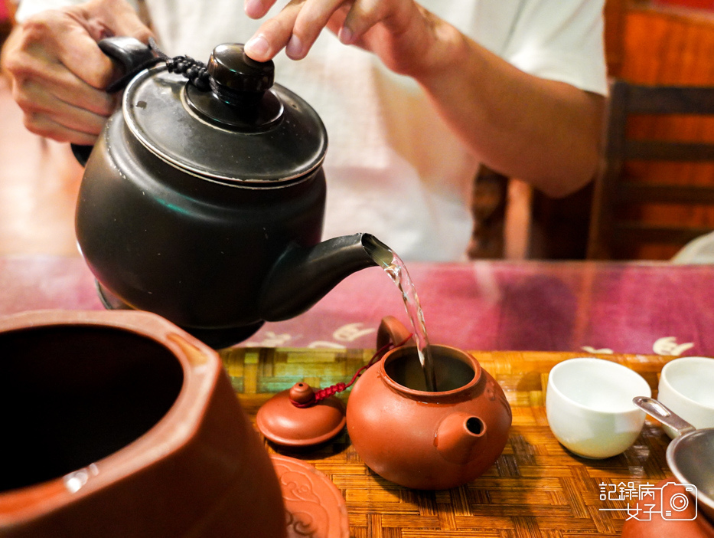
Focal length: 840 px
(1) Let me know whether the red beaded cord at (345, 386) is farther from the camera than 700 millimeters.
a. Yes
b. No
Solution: b
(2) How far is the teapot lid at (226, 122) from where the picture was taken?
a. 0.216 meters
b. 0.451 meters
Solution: b
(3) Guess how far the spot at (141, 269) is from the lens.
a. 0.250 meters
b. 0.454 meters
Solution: b
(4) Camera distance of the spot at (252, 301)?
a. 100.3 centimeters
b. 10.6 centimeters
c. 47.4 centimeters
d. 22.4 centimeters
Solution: c
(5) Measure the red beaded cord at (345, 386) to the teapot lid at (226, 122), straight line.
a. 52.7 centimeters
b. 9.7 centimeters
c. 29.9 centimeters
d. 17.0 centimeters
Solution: d
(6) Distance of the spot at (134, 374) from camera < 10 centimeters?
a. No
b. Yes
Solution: a
